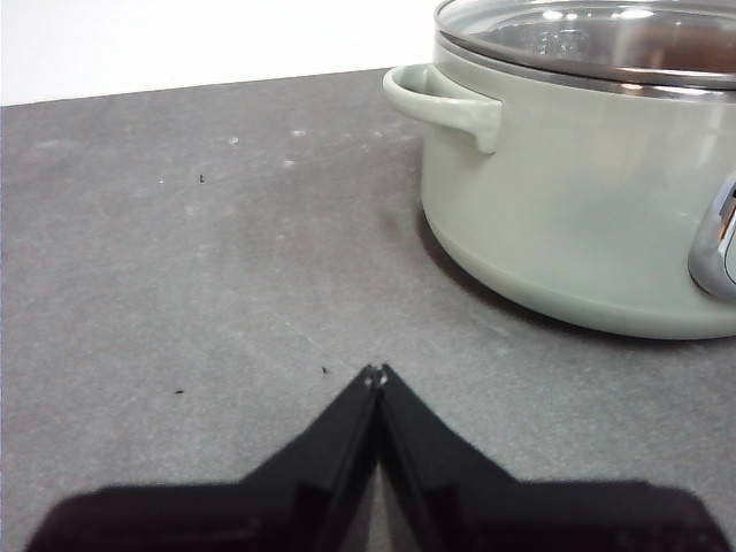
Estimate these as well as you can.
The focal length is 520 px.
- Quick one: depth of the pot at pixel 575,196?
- approximately 8.9 inches
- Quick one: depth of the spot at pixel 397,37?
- approximately 28.0 inches
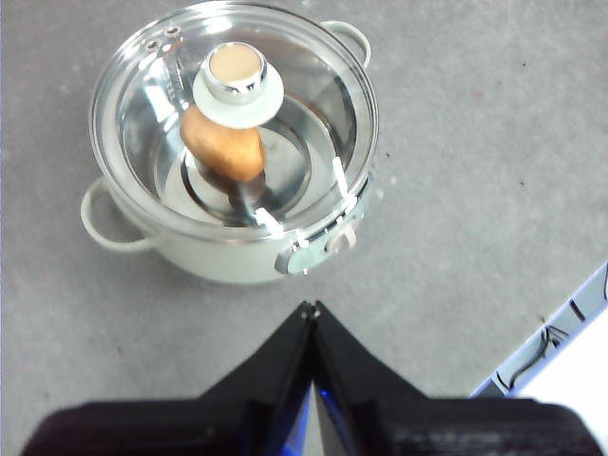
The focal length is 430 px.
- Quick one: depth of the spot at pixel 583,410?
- approximately 17.1 inches
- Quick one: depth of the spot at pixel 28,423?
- approximately 15.6 inches
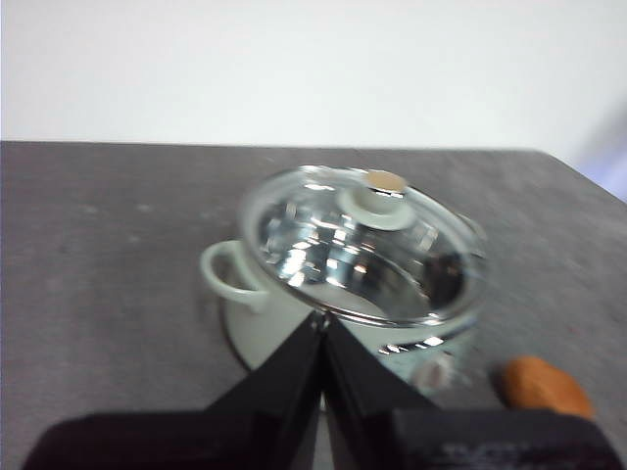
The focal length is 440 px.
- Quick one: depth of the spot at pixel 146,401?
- approximately 15.3 inches
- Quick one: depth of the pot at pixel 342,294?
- approximately 20.8 inches
